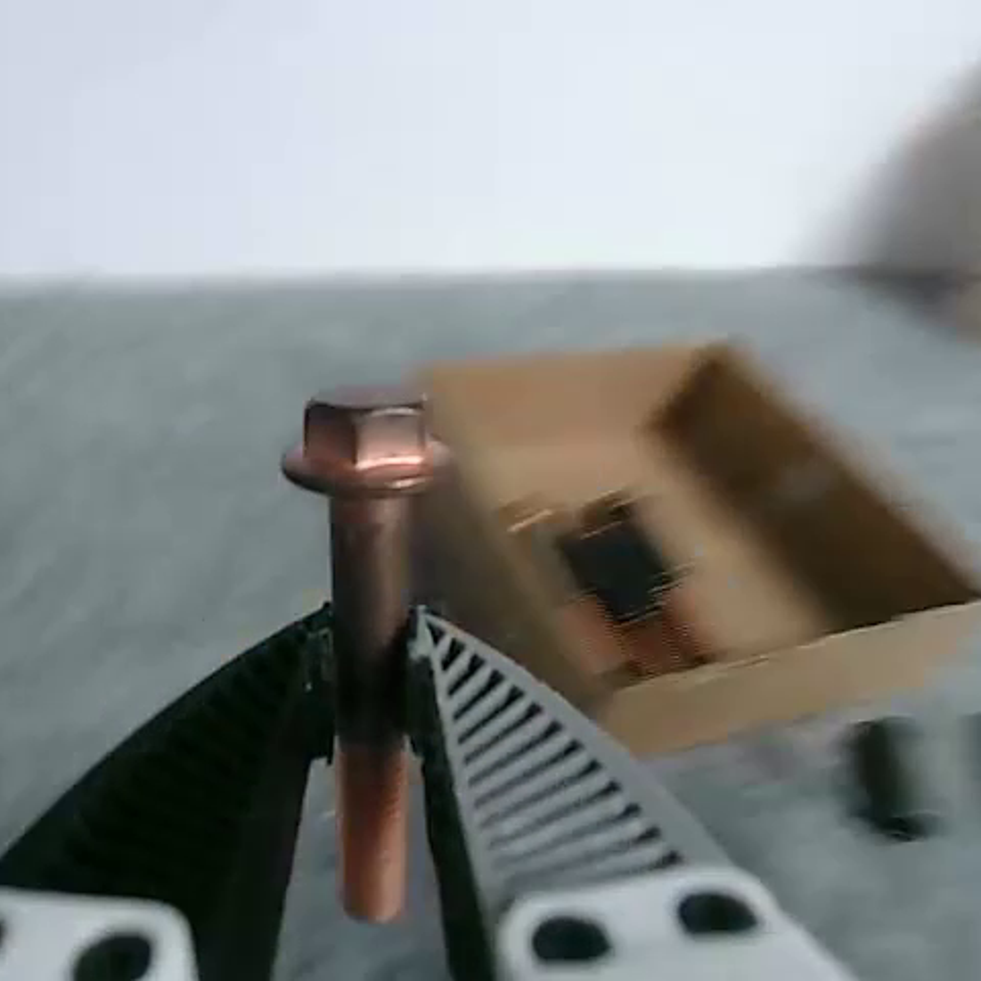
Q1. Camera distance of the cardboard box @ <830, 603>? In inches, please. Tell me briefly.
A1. The range from the camera to the cardboard box @ <830, 603> is 14.1 in.

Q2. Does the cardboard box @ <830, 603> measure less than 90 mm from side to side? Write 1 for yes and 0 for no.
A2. 0

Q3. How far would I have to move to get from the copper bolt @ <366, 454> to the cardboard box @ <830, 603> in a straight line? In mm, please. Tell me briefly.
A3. The straight-line distance between the copper bolt @ <366, 454> and the cardboard box @ <830, 603> is 308 mm.

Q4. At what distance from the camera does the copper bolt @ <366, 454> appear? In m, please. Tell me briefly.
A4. The copper bolt @ <366, 454> lies at roughly 0.106 m from the camera.

